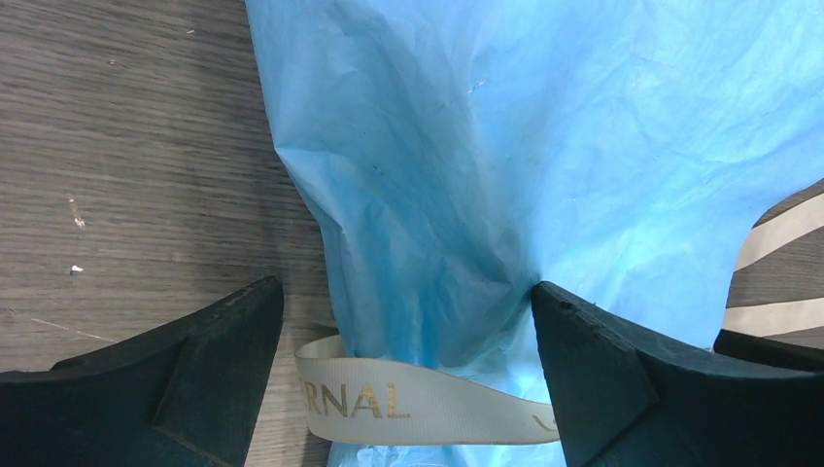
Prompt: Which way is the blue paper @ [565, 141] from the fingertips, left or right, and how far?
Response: 1.6 in to the right, approximately.

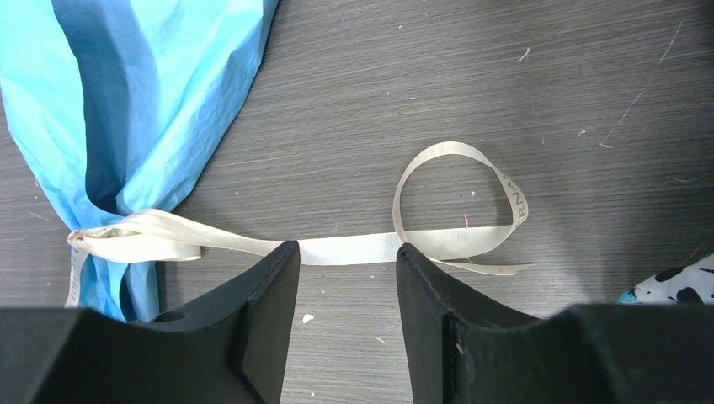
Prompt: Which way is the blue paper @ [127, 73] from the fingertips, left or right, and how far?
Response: 7.3 in to the left, approximately.

